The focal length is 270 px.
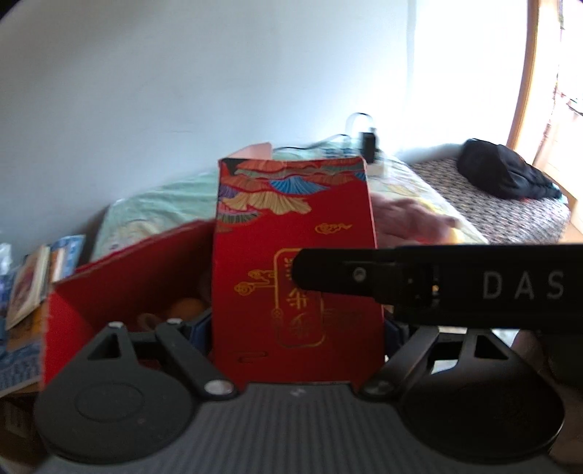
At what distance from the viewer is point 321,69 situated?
584 mm

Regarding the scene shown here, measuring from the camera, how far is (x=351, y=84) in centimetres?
63.7

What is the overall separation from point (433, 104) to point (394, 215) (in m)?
0.693

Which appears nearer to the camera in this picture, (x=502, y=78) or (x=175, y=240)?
(x=175, y=240)

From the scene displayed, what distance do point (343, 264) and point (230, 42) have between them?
60.9 cm

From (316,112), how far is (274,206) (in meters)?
0.626

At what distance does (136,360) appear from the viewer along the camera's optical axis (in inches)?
2.52

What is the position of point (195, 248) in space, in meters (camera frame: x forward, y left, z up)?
(0.322, 0.131, -0.008)

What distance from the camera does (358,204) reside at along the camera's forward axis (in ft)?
0.433

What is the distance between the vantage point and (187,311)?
0.303 m

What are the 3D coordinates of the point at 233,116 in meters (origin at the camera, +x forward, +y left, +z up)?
(0.592, 0.161, 0.304)

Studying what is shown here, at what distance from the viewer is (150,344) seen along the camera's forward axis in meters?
0.080

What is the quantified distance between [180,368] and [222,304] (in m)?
0.050

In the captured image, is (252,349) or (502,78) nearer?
(252,349)

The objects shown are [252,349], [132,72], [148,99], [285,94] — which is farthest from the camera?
[285,94]

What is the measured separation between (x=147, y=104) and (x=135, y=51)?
13.5cm

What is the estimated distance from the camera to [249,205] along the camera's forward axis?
0.423 feet

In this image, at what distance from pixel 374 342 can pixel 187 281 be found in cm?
30.3

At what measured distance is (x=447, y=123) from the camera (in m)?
0.834

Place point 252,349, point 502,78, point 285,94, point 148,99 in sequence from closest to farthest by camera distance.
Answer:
point 252,349, point 148,99, point 285,94, point 502,78

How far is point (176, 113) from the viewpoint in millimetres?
530

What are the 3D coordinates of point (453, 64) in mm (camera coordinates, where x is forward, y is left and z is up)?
(674, -527, 610)

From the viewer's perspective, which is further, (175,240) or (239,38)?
(239,38)
